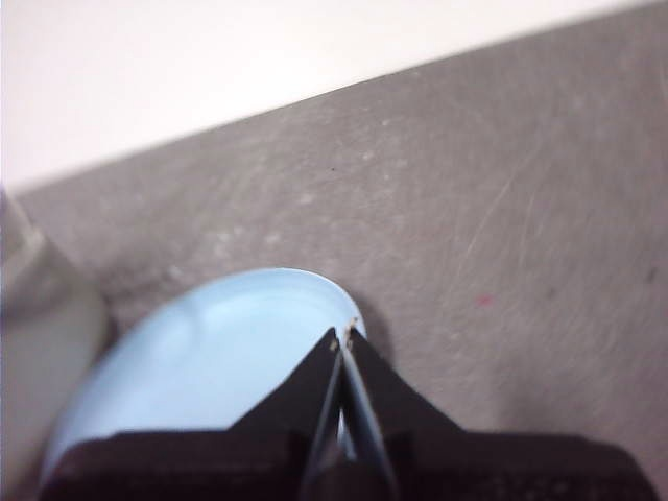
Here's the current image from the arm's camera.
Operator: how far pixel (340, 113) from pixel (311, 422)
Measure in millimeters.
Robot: ~607 mm
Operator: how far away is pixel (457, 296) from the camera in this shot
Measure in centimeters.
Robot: ~29.9 cm
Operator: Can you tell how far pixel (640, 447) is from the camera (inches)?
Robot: ~7.7 in
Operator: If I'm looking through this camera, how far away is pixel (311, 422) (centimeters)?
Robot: ~8.0 cm
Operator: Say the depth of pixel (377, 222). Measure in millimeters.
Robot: ~398 mm
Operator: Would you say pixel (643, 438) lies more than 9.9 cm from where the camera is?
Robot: yes
